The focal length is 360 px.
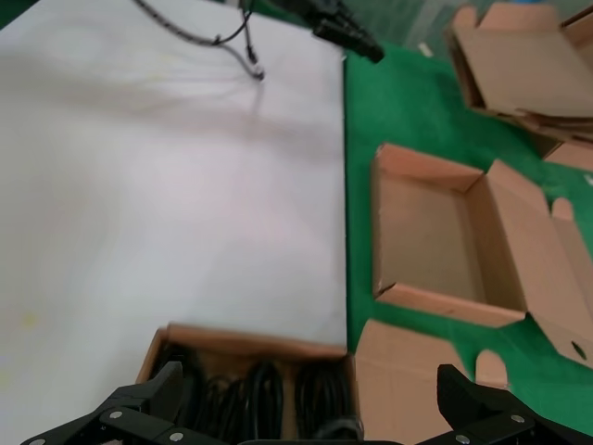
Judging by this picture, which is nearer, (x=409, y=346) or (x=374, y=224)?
(x=409, y=346)

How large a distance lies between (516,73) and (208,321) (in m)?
0.705

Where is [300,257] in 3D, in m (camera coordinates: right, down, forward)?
(0.003, 0.045, 0.491)

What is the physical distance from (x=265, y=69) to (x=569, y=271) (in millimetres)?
649

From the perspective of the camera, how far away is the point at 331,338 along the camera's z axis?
439mm

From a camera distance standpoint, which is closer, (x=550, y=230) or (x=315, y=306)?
(x=315, y=306)

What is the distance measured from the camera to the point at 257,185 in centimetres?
53.6

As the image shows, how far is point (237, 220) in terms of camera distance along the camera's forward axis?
493 millimetres

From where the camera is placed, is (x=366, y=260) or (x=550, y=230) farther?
(x=550, y=230)

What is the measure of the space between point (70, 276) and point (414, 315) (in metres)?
0.416

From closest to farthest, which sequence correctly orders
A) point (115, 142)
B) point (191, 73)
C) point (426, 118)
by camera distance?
point (115, 142)
point (191, 73)
point (426, 118)

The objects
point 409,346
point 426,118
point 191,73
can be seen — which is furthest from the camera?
point 426,118

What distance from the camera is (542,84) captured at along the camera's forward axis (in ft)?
2.187

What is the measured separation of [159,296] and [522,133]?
0.854 metres

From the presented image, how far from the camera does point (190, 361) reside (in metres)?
0.358

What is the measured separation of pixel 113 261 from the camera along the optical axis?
0.410 metres

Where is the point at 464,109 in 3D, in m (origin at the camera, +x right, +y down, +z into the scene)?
(0.379, -0.259, 0.821)

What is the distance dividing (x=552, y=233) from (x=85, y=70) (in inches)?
32.67

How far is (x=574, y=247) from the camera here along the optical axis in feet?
2.139

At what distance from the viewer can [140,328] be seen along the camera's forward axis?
380mm

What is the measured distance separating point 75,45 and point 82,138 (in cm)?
20.8

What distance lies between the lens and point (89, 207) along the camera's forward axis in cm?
43.8

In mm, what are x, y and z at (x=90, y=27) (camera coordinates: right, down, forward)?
(-357, -337, 616)
